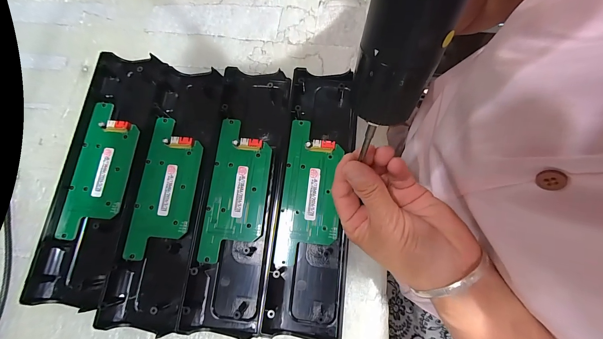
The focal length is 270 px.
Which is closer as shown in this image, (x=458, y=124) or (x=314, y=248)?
(x=458, y=124)

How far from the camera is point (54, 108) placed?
0.29 m

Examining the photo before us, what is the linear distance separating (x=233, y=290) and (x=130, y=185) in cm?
14.1

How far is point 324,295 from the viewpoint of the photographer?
0.770 ft

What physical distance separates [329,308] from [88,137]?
0.944 feet

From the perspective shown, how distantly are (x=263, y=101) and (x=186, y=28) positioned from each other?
0.13m

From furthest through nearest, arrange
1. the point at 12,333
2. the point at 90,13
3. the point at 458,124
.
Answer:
1. the point at 90,13
2. the point at 12,333
3. the point at 458,124

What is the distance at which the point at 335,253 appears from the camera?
24.2 cm

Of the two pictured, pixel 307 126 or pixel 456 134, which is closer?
pixel 456 134

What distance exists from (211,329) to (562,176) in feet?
0.86

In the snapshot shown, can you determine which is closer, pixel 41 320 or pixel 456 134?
pixel 456 134

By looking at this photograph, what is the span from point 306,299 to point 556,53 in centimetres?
23.3

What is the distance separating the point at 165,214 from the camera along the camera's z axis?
250mm

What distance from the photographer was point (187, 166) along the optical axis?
0.26 m

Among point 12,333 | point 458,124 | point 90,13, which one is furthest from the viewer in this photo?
point 90,13

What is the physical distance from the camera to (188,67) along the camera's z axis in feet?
0.99

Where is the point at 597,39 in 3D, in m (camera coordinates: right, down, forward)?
(0.132, -0.058, 0.119)

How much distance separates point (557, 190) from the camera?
0.420 ft

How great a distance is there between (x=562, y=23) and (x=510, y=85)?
1.34 inches

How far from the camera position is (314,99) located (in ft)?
0.93

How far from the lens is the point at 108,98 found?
28.7cm

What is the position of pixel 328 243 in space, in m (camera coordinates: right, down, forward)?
(0.024, 0.066, 0.237)

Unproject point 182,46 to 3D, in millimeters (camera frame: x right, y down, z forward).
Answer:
(-136, -141, 306)
